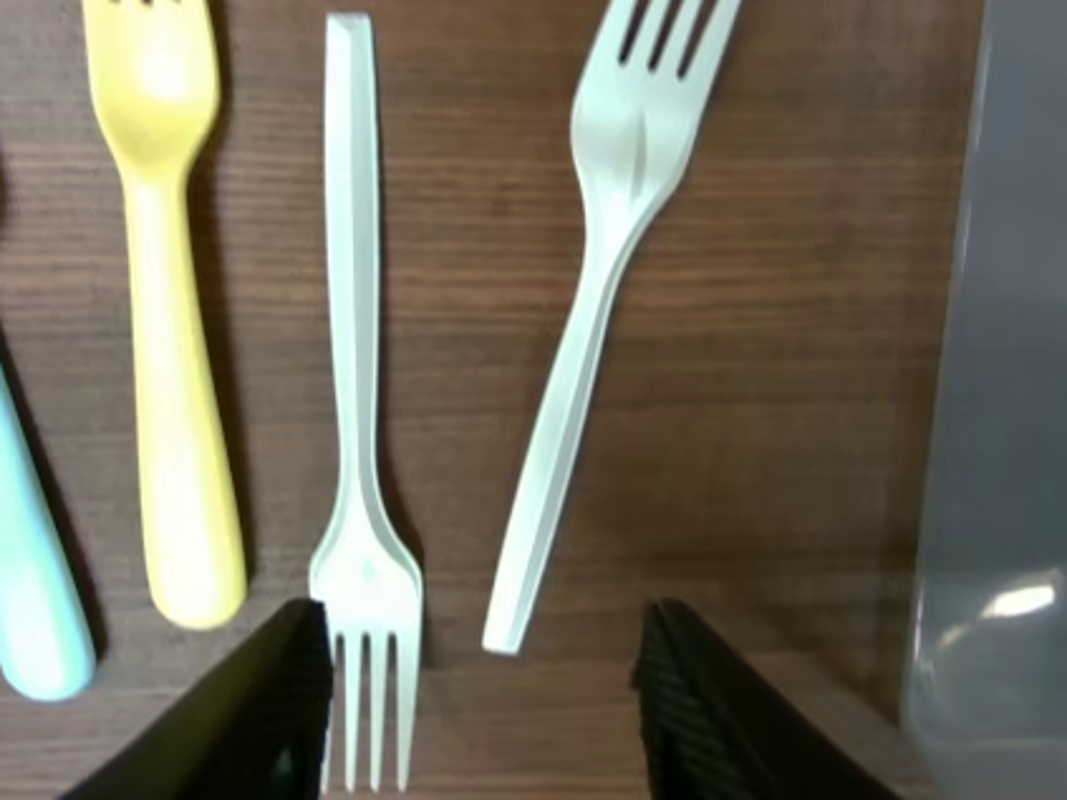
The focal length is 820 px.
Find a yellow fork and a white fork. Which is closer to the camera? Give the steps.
Yellow fork: pixel (152, 51), depth: about 16.4 cm
White fork: pixel (367, 581), depth: about 19.3 cm
Compare the depths: 16.4 < 19.3
Closer to the camera: yellow fork
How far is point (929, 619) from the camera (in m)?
0.20
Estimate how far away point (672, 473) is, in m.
0.19
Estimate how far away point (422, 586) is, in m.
0.20
